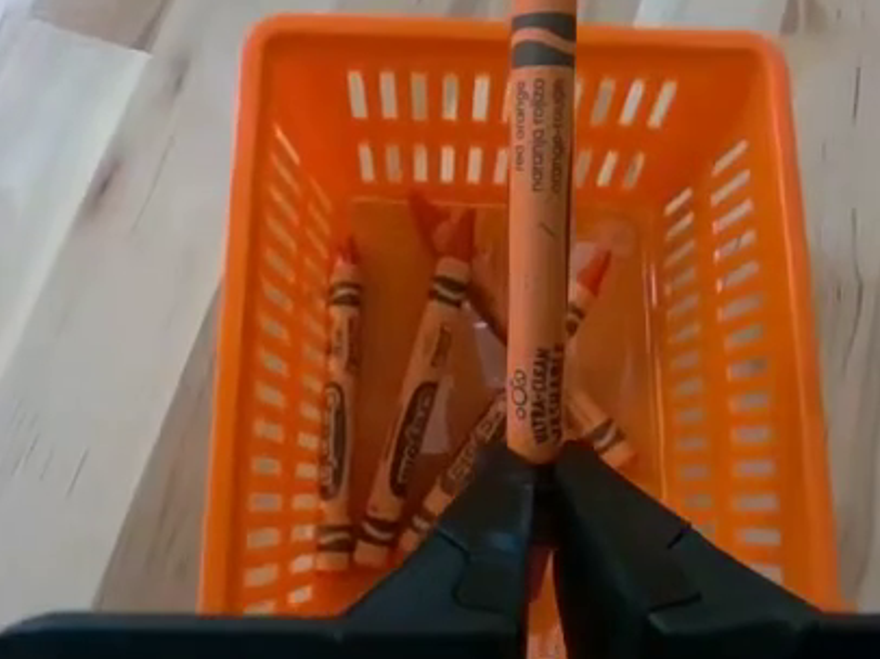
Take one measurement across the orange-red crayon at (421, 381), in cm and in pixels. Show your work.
True size ≈ 9.5 cm
Opposite edges: (368, 564), (472, 211)
Size in the image = sqrt((472 - 368)^2 + (564 - 211)^2) = 368 px
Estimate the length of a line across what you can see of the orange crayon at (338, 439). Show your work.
True size ≈ 8.1 cm
Opposite edges: (334, 571), (344, 246)
Size in the image = sqrt((344 - 334)^2 + (571 - 246)^2) = 325 px
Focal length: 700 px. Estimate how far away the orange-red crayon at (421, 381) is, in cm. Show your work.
Distance from the camera = focal length * true size / size in the image = 700 * 9.5 / 368 = 18.1 cm
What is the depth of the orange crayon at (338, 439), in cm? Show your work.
Distance from the camera = focal length * true size / size in the image = 700 * 8.1 / 325 = 17.4 cm
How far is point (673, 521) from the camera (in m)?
0.077
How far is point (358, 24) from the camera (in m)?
0.143
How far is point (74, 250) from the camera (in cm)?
18.9
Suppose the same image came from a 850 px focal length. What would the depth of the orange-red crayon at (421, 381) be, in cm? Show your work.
Distance from the camera = focal length * true size / size in the image = 850 * 9.5 / 368 = 21.9 cm
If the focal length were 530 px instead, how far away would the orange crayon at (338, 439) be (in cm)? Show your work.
Distance from the camera = focal length * true size / size in the image = 530 * 8.1 / 325 = 13.2 cm
